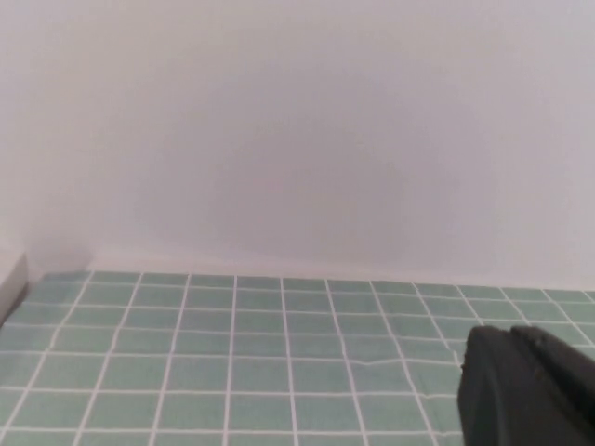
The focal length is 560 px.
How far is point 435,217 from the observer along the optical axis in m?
0.584

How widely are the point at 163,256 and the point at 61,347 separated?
15.1 cm

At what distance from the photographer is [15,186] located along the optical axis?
553 mm

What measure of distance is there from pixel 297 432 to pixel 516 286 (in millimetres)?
340

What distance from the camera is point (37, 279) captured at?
59.7 cm

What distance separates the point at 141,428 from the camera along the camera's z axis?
1.269ft

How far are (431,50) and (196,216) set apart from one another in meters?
0.277

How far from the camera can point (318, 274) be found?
0.609 metres

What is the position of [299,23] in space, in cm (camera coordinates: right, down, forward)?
(0.7, -18.2, 49.6)

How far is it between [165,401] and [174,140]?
9.70 inches

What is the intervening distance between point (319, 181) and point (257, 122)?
0.280 ft

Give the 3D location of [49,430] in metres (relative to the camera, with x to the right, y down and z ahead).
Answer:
(-0.163, 0.135, 0.382)

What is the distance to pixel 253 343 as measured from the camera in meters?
0.491

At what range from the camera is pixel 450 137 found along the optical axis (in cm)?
54.6

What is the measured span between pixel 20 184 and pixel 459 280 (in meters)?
0.461

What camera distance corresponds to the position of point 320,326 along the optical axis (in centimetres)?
52.3

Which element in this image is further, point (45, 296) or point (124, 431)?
point (45, 296)

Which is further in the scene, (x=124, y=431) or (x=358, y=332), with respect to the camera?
(x=358, y=332)

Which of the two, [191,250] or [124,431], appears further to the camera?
[191,250]

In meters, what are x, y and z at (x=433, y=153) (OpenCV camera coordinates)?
(0.139, -0.075, 0.553)

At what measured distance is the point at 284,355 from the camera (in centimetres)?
47.6
